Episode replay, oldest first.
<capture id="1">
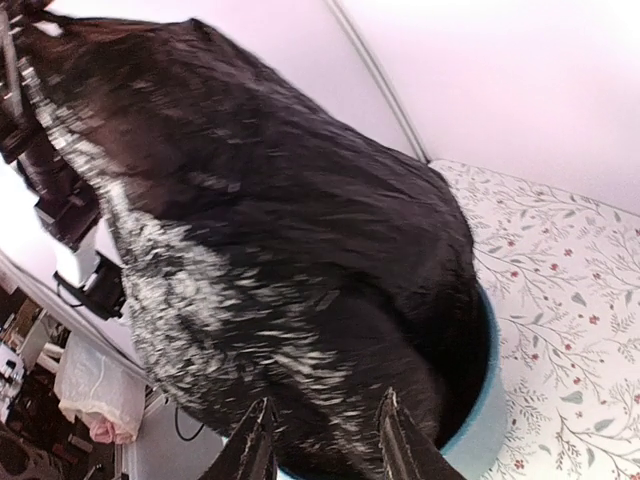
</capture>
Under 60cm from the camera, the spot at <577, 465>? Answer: yes
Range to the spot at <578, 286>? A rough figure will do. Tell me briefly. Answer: Around 43cm.
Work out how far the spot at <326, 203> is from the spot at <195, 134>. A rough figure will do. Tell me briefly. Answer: 7cm
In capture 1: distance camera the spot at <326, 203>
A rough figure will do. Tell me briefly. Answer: Roughly 16cm from the viewpoint.
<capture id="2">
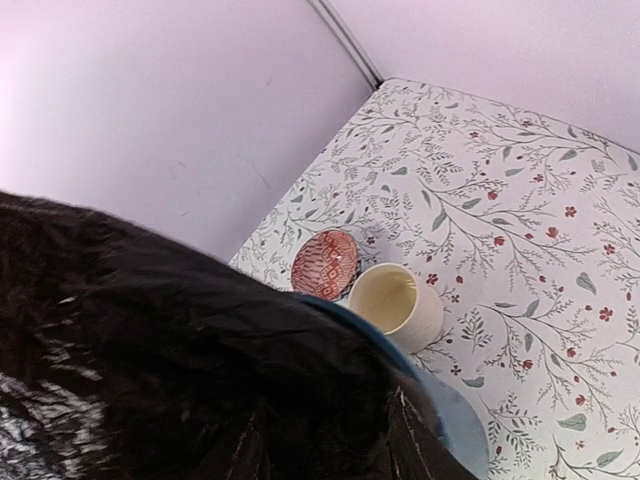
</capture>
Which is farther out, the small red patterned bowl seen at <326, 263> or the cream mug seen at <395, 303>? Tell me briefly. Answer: The small red patterned bowl is farther.
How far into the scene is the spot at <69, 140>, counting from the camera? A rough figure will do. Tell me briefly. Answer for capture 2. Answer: 49cm from the camera.
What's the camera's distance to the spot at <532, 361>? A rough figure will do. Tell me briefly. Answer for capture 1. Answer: 41cm or so.
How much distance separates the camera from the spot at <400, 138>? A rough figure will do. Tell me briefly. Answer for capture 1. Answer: The depth is 92cm.
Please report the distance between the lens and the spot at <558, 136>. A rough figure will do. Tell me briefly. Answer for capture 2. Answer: Approximately 41cm.
